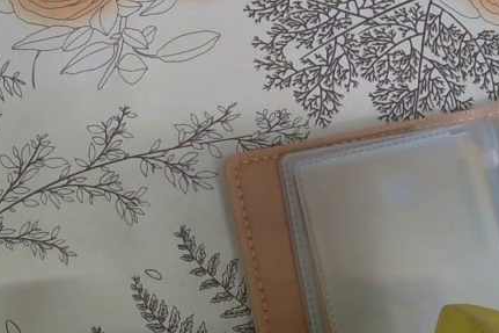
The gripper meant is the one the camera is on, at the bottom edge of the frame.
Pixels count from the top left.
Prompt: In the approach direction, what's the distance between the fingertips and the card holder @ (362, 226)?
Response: ~4.5 cm.

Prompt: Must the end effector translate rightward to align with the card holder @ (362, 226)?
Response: Yep.

